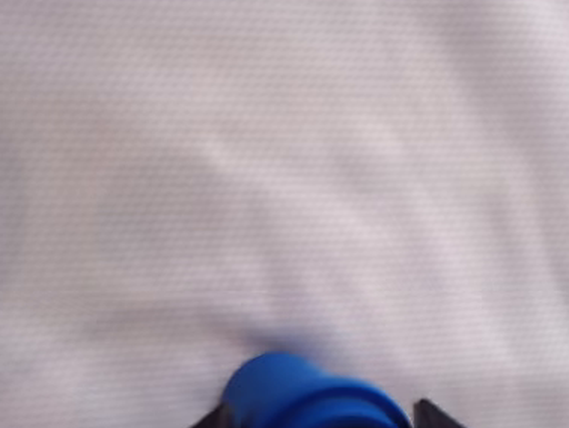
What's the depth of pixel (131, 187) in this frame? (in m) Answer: 0.152 metres
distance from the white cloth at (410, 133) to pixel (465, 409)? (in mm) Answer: 72 millimetres
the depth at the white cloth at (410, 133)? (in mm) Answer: 166 millimetres
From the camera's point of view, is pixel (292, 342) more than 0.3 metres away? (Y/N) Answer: N
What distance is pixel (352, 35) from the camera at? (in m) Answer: 0.161 metres
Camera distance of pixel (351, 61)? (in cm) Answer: 16.1 centimetres
